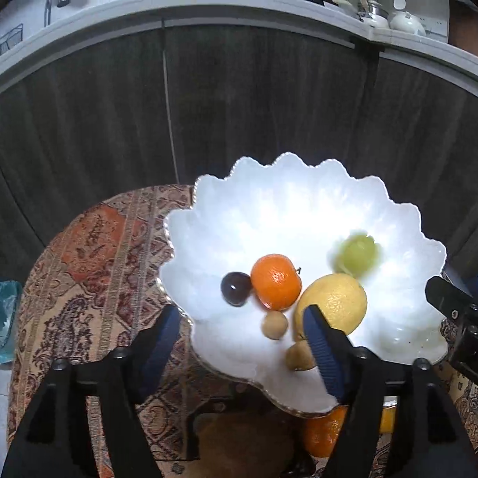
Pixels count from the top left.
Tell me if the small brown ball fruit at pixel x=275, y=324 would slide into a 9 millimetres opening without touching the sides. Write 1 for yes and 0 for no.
0
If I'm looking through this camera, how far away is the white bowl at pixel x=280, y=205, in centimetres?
27.4 centimetres.
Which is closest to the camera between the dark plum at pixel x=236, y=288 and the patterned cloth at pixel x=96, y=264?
The dark plum.
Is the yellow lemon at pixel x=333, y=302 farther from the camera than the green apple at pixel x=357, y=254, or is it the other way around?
The green apple.
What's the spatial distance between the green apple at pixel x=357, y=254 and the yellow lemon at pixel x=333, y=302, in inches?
2.7 inches.
